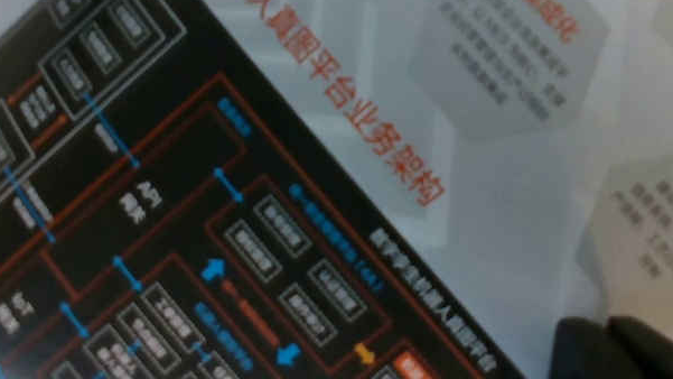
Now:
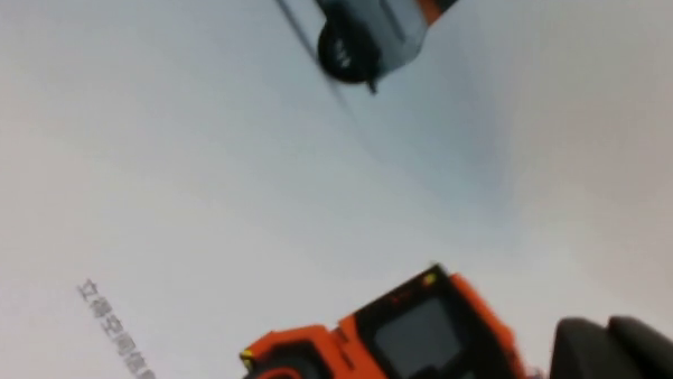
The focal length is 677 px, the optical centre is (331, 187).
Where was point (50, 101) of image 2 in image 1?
out of view
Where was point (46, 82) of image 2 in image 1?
out of view
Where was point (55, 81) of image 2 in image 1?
out of view
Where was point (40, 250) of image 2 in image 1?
out of view
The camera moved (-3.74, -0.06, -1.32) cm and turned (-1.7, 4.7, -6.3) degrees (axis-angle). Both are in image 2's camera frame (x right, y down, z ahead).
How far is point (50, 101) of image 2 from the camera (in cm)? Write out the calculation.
Same point in image 1: out of view, so can't triangulate
Depth: about 16.6 cm
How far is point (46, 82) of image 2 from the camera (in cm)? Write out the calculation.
Same point in image 1: out of view, so can't triangulate
Depth: about 16.6 cm
